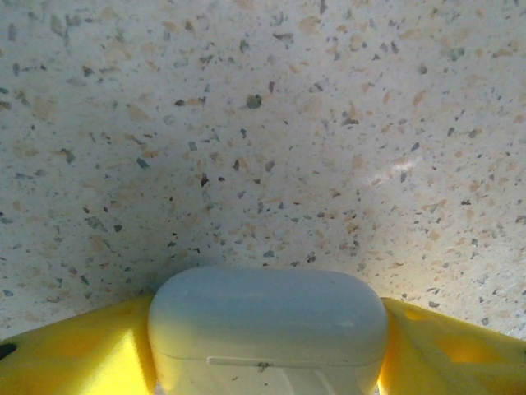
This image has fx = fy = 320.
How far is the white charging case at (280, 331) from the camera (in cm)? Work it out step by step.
True size ~ 5.4 cm
Opposite edges: (149, 331), (386, 331)
Size in the image = 386 - 149 = 237 px
Distance = focal length * true size / size in the image = 320 * 5.4 / 237 = 7.3 cm
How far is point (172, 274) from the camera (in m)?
0.090
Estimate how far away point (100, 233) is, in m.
0.083
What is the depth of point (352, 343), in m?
0.070
